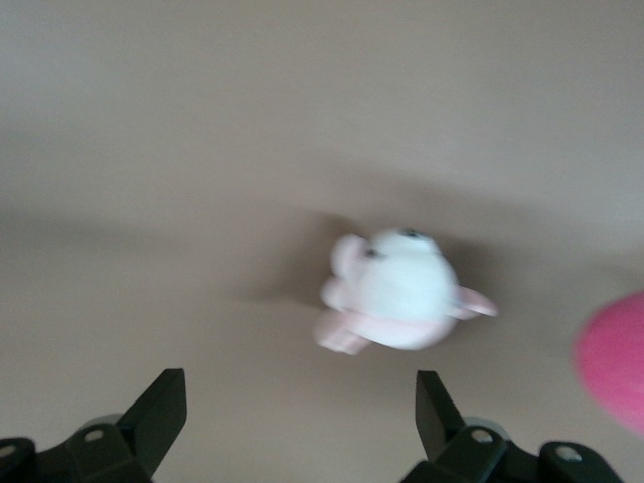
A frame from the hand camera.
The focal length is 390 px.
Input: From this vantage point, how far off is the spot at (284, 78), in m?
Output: 0.415
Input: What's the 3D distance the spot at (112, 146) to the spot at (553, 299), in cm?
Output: 60.6
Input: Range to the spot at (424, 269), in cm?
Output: 33.8
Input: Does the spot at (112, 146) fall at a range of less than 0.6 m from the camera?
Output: yes
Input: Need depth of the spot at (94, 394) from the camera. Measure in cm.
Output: 46.0
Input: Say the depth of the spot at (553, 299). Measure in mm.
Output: 566
